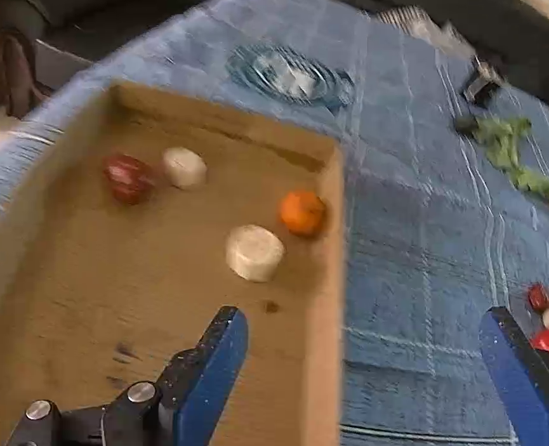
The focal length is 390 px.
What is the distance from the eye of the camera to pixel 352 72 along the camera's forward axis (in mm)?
488

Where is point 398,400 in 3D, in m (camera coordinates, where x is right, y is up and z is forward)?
(0.074, -0.115, 0.223)

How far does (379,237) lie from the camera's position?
311 mm

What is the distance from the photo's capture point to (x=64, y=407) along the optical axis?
172 mm

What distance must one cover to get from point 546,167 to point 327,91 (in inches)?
13.88

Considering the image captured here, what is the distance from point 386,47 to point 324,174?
379 millimetres

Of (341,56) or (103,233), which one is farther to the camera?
(341,56)

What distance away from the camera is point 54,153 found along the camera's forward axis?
0.242 m

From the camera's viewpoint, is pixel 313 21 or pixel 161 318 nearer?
pixel 161 318

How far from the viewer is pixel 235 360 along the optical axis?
112mm

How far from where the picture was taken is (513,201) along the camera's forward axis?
0.381 meters

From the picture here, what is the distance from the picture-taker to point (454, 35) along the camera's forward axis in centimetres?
96.3

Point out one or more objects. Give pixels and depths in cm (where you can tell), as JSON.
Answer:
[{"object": "red apple", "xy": [129, 177], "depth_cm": 25.1}, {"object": "shallow cardboard tray", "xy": [49, 288], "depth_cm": 21.1}, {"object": "blue glass dish", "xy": [291, 76]}]

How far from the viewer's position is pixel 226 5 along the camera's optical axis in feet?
1.698

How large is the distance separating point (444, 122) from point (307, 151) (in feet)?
0.840

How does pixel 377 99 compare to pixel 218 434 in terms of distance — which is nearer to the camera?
pixel 218 434

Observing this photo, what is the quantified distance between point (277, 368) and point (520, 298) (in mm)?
236

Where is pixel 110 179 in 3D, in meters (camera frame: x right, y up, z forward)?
(-0.116, 0.028, 0.254)
